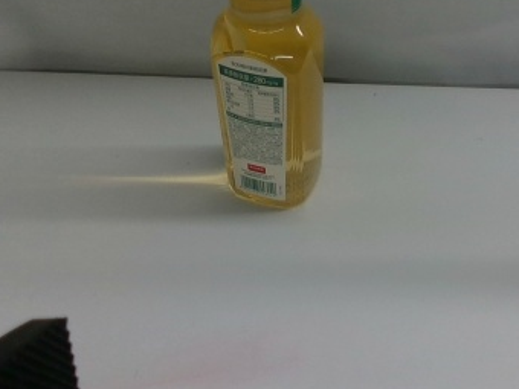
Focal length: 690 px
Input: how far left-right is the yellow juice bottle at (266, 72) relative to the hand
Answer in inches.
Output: 1.9 to the left
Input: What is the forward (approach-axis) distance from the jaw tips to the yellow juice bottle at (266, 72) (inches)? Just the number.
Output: 11.2
